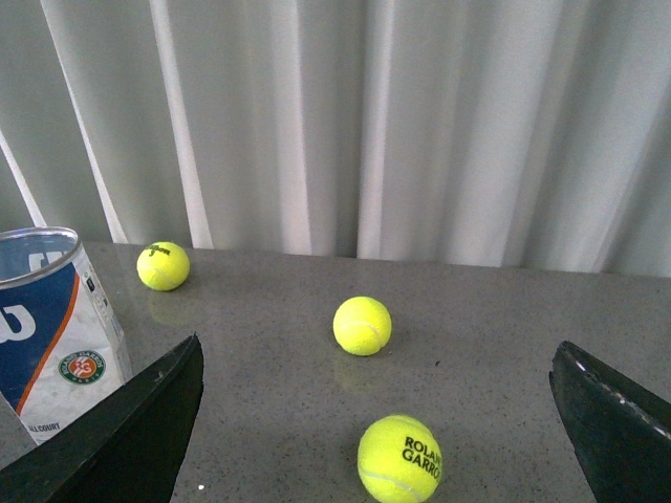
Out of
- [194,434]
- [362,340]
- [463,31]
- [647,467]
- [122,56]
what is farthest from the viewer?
[122,56]

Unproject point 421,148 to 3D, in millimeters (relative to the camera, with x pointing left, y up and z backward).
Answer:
(-123, 156, -599)

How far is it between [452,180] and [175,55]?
41.9 cm

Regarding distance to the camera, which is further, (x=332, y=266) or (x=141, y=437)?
(x=332, y=266)

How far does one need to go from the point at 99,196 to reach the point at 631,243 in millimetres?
865

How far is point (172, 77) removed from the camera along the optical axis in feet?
1.783

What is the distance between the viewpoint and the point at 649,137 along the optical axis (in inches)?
21.65

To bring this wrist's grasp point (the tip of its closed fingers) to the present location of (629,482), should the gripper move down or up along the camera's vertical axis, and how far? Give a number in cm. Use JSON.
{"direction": "down", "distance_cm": 1.9}

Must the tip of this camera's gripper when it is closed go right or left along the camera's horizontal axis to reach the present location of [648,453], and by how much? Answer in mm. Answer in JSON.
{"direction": "right", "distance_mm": 46}

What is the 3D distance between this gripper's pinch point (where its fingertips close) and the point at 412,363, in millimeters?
398

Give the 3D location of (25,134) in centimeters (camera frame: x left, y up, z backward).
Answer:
(46.9, 18.5, -62.4)

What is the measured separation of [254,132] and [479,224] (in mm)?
369

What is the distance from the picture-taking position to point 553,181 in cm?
63.8

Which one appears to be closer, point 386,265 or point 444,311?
point 444,311

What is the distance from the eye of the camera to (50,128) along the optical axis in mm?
631

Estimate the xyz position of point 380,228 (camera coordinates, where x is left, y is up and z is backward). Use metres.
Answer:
(-0.068, 0.043, -0.646)

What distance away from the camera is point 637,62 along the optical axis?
1.670ft

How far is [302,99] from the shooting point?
54.5cm

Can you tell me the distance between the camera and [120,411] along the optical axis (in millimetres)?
72

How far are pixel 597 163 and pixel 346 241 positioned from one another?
1.275 feet

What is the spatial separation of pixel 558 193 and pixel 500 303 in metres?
0.209

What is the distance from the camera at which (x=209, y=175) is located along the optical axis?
2.062 feet

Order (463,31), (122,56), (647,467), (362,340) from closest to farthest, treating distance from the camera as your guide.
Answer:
1. (647,467)
2. (362,340)
3. (463,31)
4. (122,56)

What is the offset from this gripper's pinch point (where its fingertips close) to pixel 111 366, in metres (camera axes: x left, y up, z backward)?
(0.166, -0.055, -0.193)

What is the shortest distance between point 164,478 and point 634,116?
2.160 ft

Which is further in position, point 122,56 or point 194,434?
point 122,56

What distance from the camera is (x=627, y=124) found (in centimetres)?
54.4
